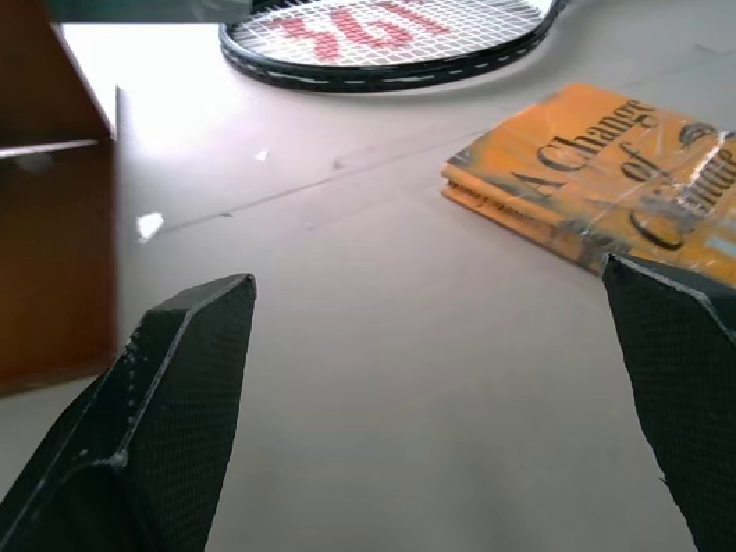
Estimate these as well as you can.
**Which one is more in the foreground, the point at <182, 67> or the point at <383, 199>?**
point at <383, 199>

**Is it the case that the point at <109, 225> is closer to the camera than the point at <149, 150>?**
Yes

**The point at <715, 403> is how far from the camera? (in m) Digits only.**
0.07

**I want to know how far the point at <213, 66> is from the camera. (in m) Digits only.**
0.41

